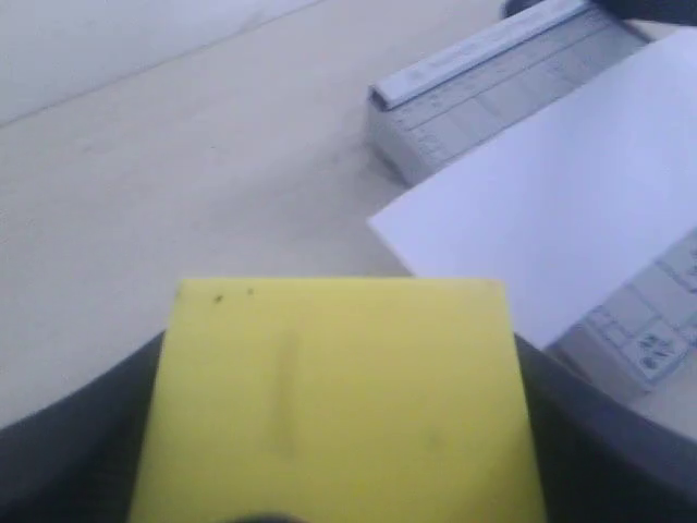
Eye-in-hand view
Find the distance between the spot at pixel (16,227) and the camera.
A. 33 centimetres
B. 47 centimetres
A. 33 centimetres
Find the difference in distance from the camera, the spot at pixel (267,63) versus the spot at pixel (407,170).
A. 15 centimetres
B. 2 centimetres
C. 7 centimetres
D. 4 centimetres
C. 7 centimetres
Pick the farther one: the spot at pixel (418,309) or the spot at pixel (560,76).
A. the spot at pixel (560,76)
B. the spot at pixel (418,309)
A. the spot at pixel (560,76)
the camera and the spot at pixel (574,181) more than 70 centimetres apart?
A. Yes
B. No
B. No
